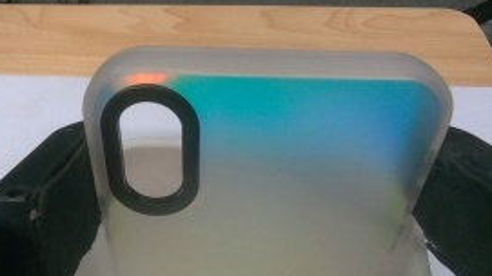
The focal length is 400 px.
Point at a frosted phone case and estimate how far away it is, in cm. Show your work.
Position in the image: (273, 180)
Endpoints: (98, 193), (416, 193)
Size in the image = 416 − 98 = 318 px
True size ≈ 6.7 cm
Depth = focal length × true size / size in the image = 400 × 6.7 / 318 = 8.4 cm
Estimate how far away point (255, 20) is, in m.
0.31
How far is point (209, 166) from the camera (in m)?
0.08
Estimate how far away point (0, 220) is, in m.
0.07
